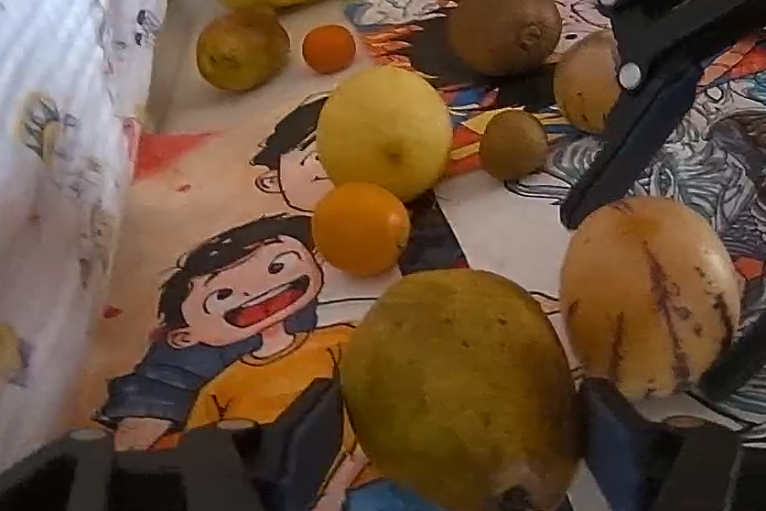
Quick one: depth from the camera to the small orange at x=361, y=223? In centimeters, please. Roughly 23cm.
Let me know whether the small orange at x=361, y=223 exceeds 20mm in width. Yes.
